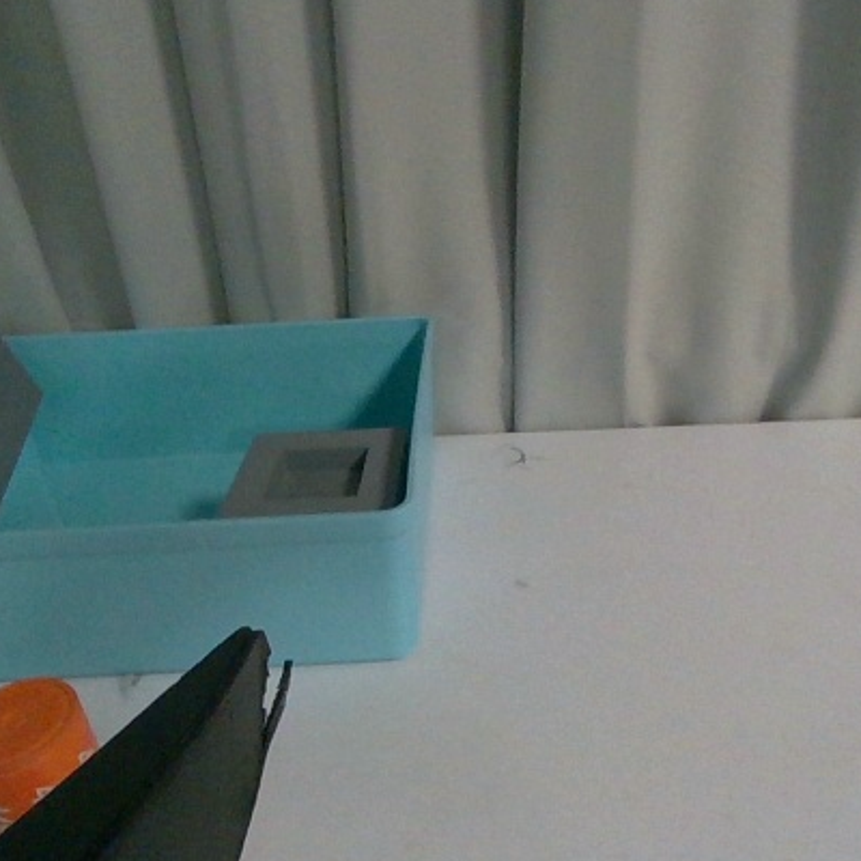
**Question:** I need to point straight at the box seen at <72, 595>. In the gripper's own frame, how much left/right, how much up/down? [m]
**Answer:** Left 0.221m, then down 0.200m.

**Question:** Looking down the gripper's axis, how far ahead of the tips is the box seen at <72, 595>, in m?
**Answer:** 0.243m.

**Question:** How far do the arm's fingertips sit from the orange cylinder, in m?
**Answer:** 0.299m.

